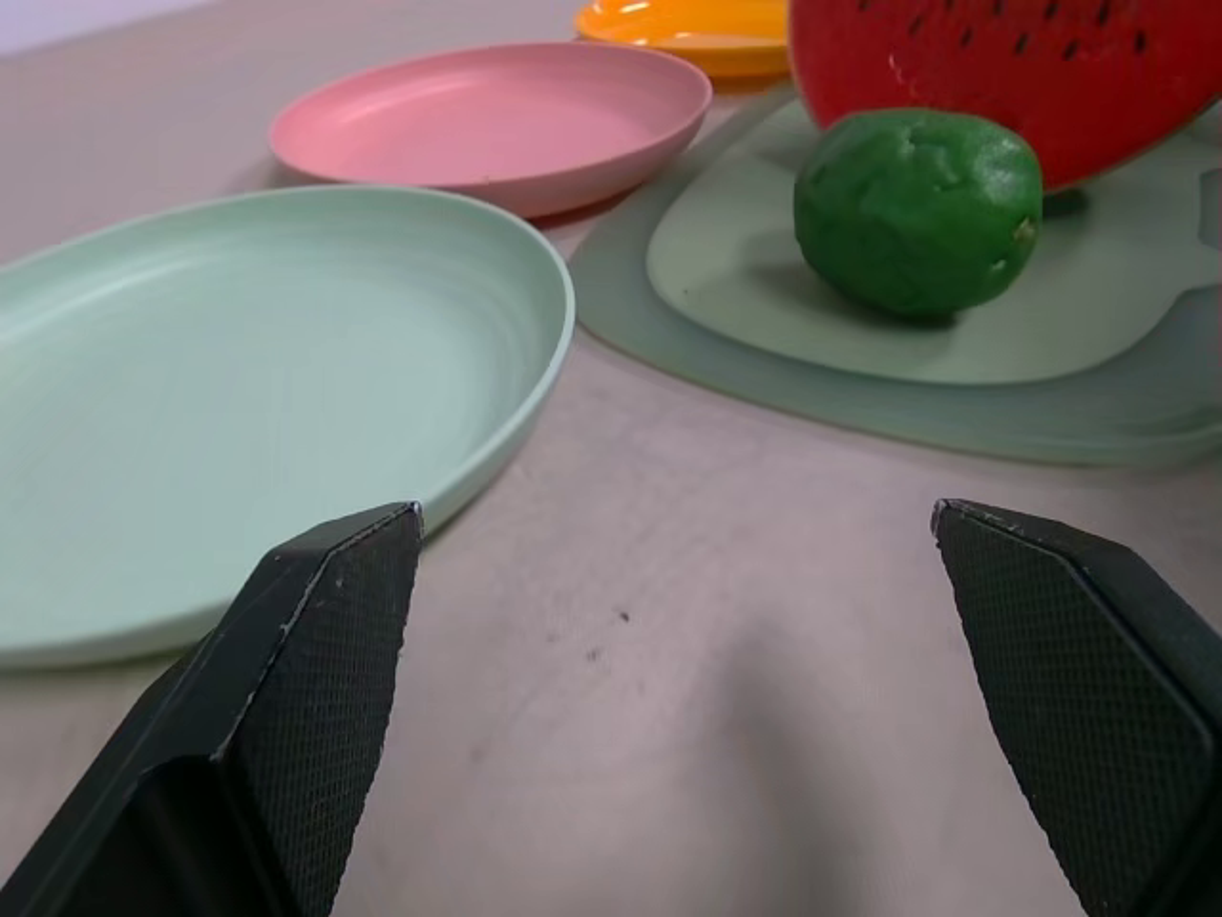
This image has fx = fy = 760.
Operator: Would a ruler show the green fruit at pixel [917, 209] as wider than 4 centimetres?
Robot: yes
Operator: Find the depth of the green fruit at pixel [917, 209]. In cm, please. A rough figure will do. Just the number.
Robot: 18
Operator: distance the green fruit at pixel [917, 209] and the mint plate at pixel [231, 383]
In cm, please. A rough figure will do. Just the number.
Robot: 19
